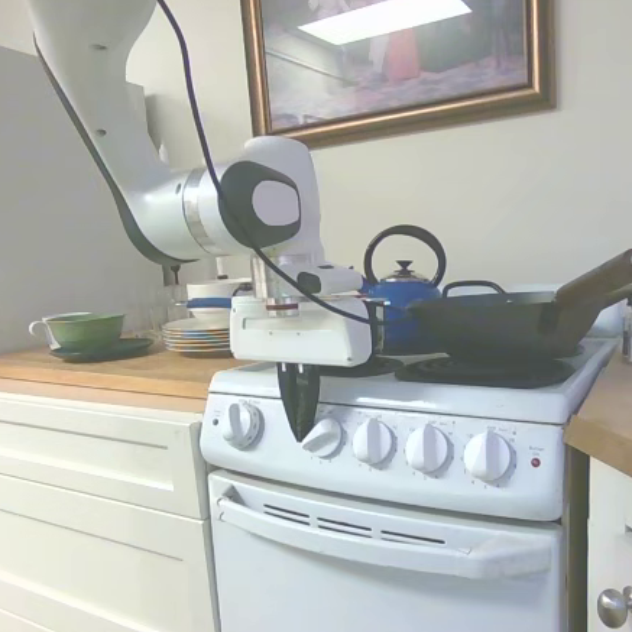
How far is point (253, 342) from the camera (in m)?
0.697
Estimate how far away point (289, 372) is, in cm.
68.0
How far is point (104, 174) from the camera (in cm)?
56.8
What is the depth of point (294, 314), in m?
0.653
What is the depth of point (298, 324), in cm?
65.5
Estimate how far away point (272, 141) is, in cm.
61.2
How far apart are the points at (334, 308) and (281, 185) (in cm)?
13.7
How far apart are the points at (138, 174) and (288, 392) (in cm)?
28.9
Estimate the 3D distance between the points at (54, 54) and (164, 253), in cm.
19.9
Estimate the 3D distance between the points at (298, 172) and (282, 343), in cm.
19.5
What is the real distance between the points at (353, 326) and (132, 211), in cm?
25.3
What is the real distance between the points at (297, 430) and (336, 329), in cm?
15.0
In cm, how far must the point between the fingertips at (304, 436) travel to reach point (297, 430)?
1.5
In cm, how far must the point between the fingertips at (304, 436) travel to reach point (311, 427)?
1.6
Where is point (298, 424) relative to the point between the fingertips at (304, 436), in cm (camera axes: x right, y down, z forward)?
-0.5, -1.6, -1.3
